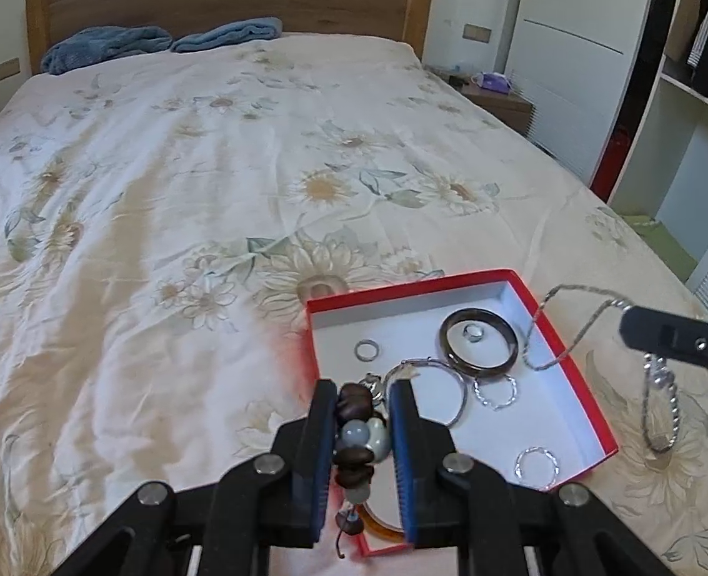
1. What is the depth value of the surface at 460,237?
44.9 cm
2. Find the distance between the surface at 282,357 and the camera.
30.4 cm
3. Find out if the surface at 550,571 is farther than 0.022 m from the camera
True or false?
true
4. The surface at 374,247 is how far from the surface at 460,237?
11.0 cm
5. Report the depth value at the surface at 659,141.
114.3 cm
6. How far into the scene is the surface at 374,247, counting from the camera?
42.1 cm
